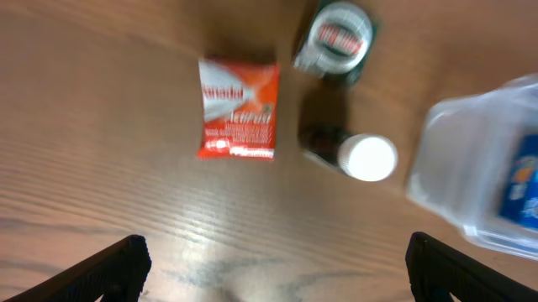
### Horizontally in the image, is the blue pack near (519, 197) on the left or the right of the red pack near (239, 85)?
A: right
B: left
A: right

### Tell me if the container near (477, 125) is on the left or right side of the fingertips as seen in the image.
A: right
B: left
A: right

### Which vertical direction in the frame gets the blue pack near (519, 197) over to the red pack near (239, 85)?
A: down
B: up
B: up

